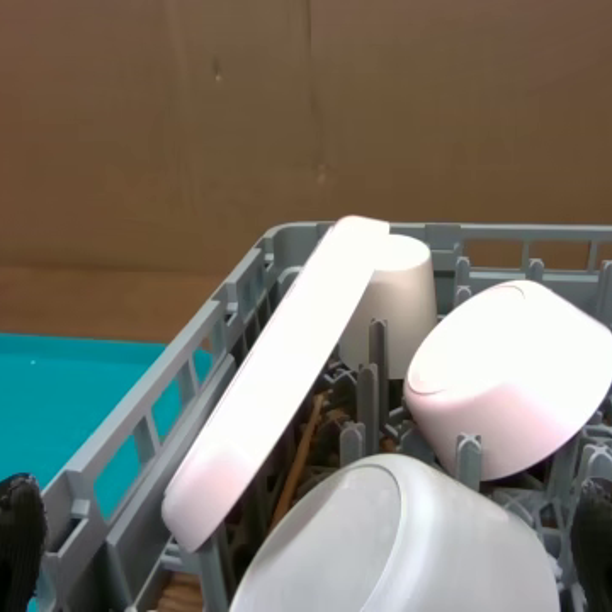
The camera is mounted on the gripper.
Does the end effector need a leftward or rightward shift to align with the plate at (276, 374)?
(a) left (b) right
(a)
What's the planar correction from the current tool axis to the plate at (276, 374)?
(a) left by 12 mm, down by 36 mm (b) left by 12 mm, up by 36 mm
(a)
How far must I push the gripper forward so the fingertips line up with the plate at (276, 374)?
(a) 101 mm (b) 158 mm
(a)
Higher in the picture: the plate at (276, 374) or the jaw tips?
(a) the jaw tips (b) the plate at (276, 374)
(b)
